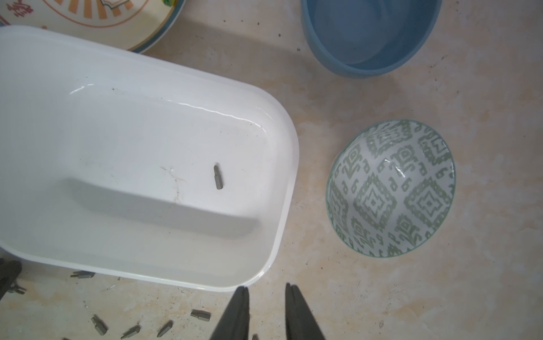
To move the green-patterned bowl near (391,187) farther from the frame's centre, would a left or right pan of the camera help?
Options: left | right
Answer:
left
If a grasp were aimed at the exact centre of this view, on which side of the green-patterned bowl near (391,187) would the gripper close, left or right?
Options: left | right
Answer:
left
To move the blue bowl near (370,32) away from the middle of the image, do I slide it left or right?
Options: right | left
Answer:
right
